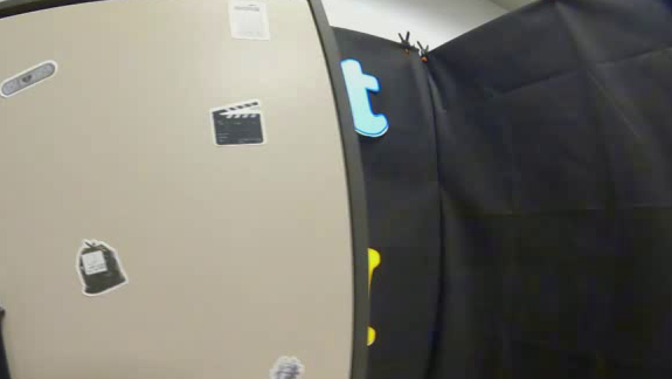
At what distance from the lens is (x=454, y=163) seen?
38.84 inches

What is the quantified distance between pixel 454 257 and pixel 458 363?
12.60 inches

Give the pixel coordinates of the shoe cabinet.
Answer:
[157,275]

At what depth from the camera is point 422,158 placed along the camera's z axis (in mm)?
984

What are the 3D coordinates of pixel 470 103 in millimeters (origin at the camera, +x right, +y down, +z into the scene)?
(387, -271, 995)

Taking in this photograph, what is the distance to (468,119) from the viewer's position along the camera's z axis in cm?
99.3

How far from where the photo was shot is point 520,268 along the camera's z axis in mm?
870

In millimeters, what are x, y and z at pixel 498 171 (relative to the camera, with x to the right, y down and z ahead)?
(432, -67, 940)

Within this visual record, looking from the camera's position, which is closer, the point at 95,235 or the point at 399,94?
the point at 95,235

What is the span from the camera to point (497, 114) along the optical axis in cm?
95.1

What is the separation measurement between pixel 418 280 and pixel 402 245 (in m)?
0.12

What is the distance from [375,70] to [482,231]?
1.714 feet

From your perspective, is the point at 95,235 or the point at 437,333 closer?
the point at 95,235

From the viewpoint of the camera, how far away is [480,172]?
95.8cm

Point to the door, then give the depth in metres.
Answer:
(185, 193), 0.257 metres

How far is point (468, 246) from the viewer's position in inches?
37.68

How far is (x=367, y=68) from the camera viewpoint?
95.3 centimetres

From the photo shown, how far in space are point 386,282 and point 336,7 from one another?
0.97m
